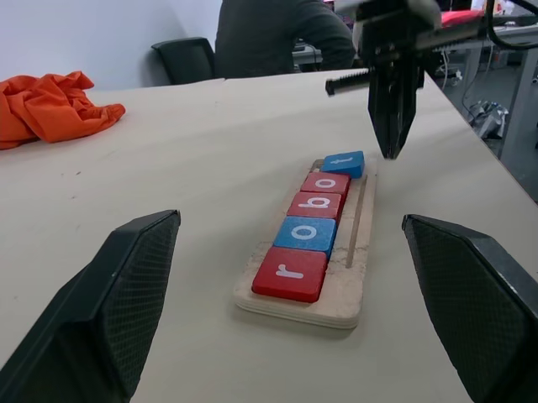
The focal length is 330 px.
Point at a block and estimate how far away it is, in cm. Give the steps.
Pixel: (290, 273)
Edges: (260, 268), (323, 279)
Size in pixels = √((323 - 260)² + (279 - 268)²) = 64 px
Physical size ≈ 3.1 cm
Depth = focal length × physical size / size in pixels = 330 × 3.1 / 64 = 16.0 cm
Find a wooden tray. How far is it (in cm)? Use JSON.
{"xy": [337, 308], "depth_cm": 14.5}
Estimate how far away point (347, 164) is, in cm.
25.1
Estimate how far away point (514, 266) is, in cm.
6.8
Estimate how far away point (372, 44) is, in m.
0.228
